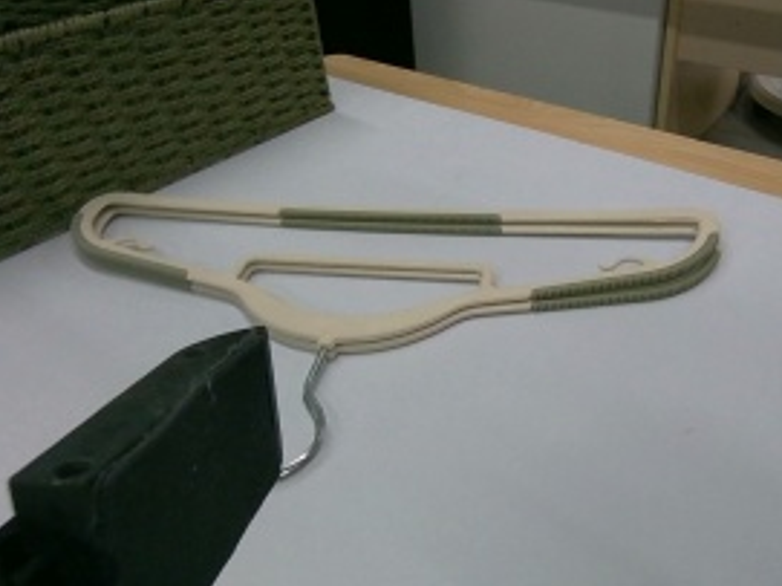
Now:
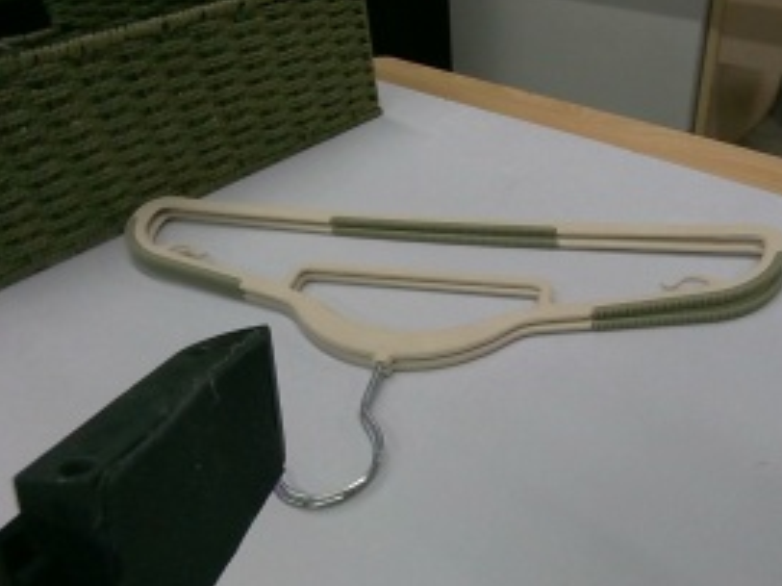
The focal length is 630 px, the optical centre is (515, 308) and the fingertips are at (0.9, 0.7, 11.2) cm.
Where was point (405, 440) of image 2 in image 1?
[350, 421]
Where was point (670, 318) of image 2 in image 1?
[607, 298]
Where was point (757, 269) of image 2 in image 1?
[691, 250]
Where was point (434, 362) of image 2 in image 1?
[377, 344]
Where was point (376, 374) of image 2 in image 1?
[319, 357]
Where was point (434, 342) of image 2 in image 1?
[377, 325]
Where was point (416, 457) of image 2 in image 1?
[363, 438]
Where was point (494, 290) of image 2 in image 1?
[438, 275]
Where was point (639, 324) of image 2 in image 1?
[577, 304]
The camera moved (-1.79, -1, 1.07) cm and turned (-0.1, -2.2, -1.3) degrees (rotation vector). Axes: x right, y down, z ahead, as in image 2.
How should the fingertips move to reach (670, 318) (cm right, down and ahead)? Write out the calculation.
Match in image 1: (607, 298)
Lens distortion: small
With the camera's turn undone = (607, 298) rotated by (0.1, 2.2, 1.3) degrees = (632, 299)
Shift in x = 632 - 670 = -38 px
Pixels from centre = 632 - 515 = 117 px
Depth = (focal length × move right - pixels from centre × move ahead) / shift = (630 × (-1.79) - 117 × 1.07) / (-38) = (-1127.7 - 125.19) / (-38) = -1252.89 / (-38) = 33.0 cm
Right of the camera = (x - centre x) × depth / focal length = (670 - 515) × 33.0 / 630 = 8.1 cm
Down from the camera = (y - centre y) × depth / focal length = (318 - 308) × 33.0 / 630 = 0.5 cm
Offset = (right, down, depth) - fingertips = (8.1, 0.5, 33.0) - (0.9, 0.7, 11.2) = (7.2, -0.2, 21.8) cm
Would the fingertips close on that exact spot? no
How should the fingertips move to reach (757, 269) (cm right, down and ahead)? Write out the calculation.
Match in image 1: (691, 250)
Lens distortion: small
With the camera's turn undone = (691, 250) rotated by (0.1, 2.2, 1.3) degrees = (719, 253)
Shift in x = 719 - 757 = -38 px
Pixels from centre = 719 - 515 = 204 px
Depth = (focal length × move right - pixels from centre × move ahead) / shift = (630 × (-1.79) - 204 × 1.07) / (-38) = (-1127.7 - 218.28) / (-38) = -1345.98 / (-38) = 35.4 cm
Right of the camera = (x - centre x) × depth / focal length = (757 - 515) × 35.4 / 630 = 13.6 cm
Down from the camera = (y - centre y) × depth / focal length = (269 - 308) × 35.4 / 630 = -2.2 cm
Offset = (right, down, depth) - fingertips = (13.6, -2.2, 35.4) - (0.9, 0.7, 11.2) = (12.7, -2.9, 24.2) cm
Would the fingertips close on that exact spot? no
